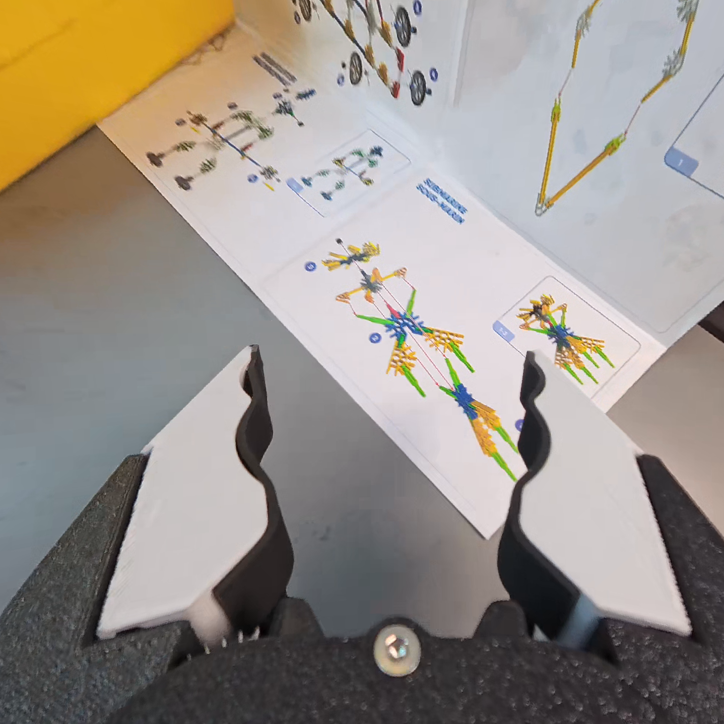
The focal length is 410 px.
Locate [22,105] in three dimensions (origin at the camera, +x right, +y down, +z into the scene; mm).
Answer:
(-201, -153, 276)

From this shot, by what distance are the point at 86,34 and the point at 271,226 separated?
0.534ft

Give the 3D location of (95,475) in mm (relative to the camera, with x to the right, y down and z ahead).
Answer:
(-126, 56, 204)

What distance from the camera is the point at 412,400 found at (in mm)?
208

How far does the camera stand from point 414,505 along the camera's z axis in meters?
0.185

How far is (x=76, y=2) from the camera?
270 millimetres

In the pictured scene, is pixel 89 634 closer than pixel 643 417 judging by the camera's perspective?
Yes

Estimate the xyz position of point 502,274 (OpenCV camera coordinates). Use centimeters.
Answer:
(8.4, -5.1, 23.7)

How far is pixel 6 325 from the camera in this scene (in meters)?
0.246

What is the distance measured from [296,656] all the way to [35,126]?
0.358m

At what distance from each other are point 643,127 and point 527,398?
14.4 cm

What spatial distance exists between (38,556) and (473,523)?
0.196 metres

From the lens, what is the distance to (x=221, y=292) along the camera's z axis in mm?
247

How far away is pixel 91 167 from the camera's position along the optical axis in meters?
0.299

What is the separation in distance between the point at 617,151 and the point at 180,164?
10.43 inches

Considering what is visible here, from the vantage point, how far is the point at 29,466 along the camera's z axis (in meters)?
0.209

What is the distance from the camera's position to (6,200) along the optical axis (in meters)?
0.290

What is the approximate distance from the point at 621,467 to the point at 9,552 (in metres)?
0.247

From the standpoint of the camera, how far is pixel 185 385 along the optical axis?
22.2cm
